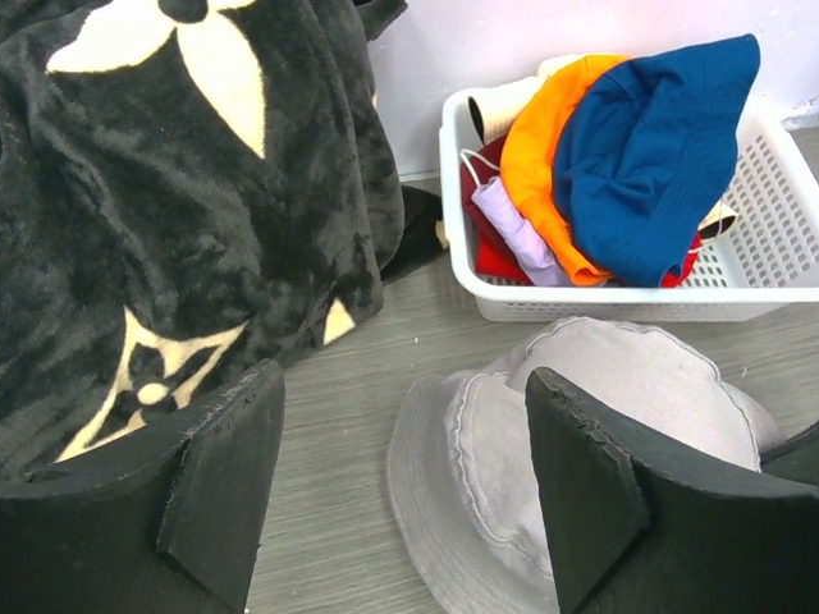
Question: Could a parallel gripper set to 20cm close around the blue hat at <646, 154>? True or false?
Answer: True

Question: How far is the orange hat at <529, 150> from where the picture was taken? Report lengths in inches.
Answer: Approximately 21.7in

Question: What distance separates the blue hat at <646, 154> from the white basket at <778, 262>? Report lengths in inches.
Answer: Approximately 6.8in

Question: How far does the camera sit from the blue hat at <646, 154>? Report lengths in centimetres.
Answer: Approximately 50.4cm

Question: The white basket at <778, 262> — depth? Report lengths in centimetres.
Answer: Approximately 53.1cm

